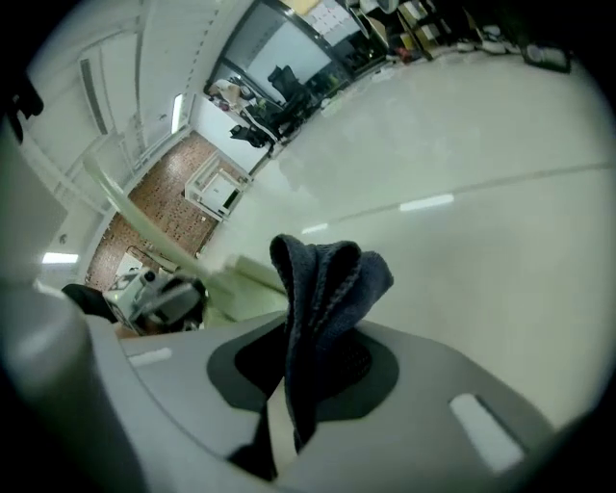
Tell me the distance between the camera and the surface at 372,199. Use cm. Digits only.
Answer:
20.3
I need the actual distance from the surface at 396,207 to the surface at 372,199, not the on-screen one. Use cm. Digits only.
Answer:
4.3
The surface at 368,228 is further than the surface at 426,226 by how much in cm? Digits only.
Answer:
5.5
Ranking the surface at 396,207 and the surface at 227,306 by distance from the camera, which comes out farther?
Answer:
surface at 396,207
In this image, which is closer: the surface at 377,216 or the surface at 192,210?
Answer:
surface at 377,216
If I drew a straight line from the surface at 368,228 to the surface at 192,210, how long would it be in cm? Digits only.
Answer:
438.8
